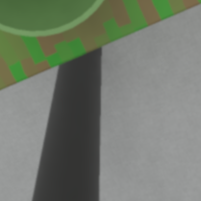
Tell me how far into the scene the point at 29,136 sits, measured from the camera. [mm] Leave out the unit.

1318

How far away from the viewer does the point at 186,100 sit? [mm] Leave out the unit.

1271

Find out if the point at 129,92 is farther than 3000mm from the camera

No

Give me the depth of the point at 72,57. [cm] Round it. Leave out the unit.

40

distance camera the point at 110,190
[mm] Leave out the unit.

1389

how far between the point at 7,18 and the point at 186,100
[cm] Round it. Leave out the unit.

101

